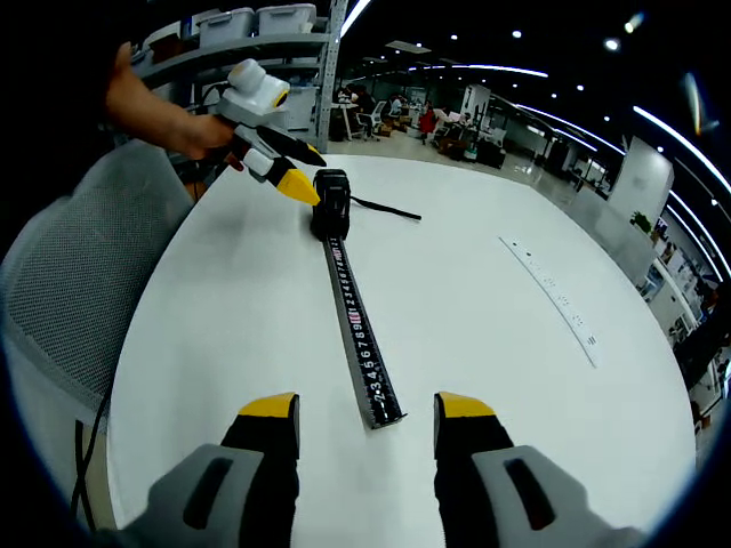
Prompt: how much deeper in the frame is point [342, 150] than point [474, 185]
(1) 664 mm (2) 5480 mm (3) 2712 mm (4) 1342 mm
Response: (3)

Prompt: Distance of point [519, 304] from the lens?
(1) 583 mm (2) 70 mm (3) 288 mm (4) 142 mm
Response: (3)

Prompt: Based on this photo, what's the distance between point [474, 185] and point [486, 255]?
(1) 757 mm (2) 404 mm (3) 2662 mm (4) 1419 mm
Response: (2)

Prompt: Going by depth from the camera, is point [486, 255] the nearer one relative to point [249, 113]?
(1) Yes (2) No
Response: (2)

